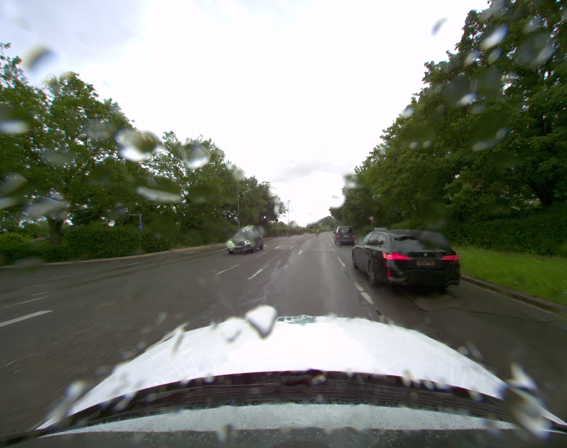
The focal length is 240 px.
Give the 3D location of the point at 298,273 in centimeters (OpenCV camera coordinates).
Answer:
(54, 174, 826)

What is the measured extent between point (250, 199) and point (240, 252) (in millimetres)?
27267

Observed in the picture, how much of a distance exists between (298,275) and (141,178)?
20385 millimetres

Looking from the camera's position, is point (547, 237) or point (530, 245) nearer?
point (547, 237)

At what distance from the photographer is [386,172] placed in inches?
773

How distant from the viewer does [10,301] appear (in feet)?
20.3

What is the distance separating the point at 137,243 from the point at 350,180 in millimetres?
35725

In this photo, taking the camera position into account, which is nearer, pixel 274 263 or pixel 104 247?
pixel 274 263

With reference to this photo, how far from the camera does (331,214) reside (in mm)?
73649

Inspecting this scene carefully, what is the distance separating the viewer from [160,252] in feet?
68.0

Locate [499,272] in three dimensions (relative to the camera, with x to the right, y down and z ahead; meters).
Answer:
(5.60, 1.24, 5.87)

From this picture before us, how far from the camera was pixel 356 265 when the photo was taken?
28.3 feet

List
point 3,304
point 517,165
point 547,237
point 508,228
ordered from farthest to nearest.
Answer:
point 508,228 → point 547,237 → point 517,165 → point 3,304

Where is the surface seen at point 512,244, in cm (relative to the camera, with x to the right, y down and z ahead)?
(1065, 95, 1051)

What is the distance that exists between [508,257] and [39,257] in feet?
91.3

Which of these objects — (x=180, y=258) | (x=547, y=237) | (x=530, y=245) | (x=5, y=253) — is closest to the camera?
(x=547, y=237)

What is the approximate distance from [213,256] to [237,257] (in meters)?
1.80

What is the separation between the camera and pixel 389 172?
17.0 metres

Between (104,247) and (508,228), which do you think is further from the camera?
(104,247)

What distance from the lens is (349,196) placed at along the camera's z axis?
3748cm

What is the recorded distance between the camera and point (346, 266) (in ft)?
31.0

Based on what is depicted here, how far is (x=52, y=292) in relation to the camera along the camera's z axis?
6903 millimetres

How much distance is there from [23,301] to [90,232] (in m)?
15.4
